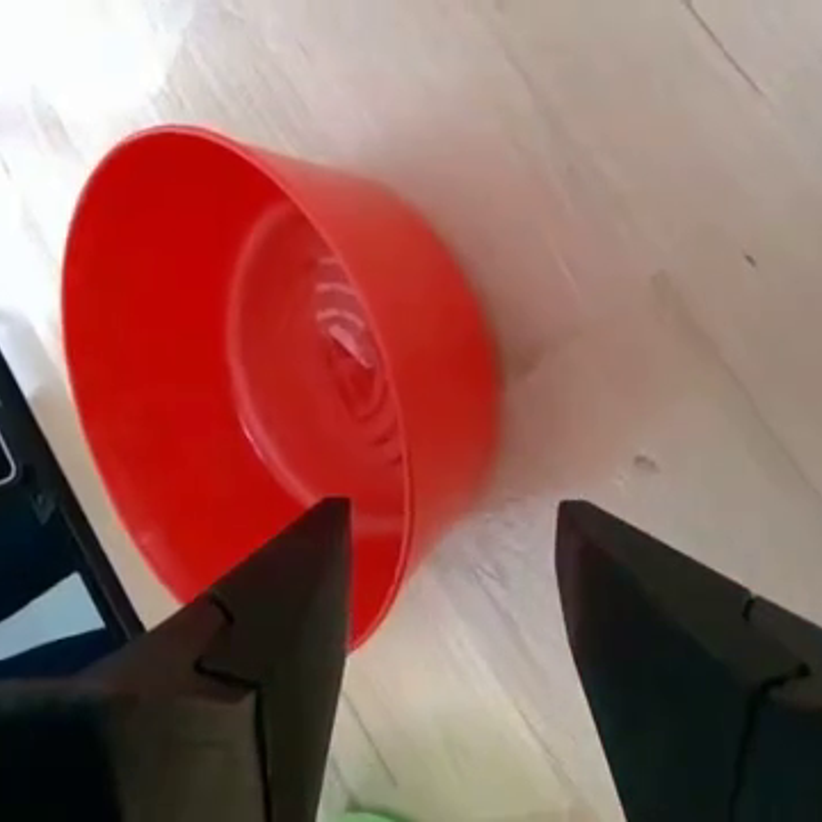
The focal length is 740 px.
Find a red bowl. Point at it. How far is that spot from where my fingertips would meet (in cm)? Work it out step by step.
Where the fingertips would meet: at (465, 536), depth: about 10.9 cm
Red bowl: at (281, 355), depth: about 19.9 cm
Forward = object depth - fingertip depth = 19.9 - 10.9 = 9.0 cm
Right of the fingertips: about -4.0 cm
Down from the fingertips: about -3.3 cm
Total distance = sqrt(forward^2 + right^2 + down^2) = sqrt(9.0^2 + (-4.0)^2 + (-3.3)^2) = 10.4 cm
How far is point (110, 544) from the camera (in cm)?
31.3
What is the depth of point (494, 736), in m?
0.19
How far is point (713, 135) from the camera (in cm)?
11.8
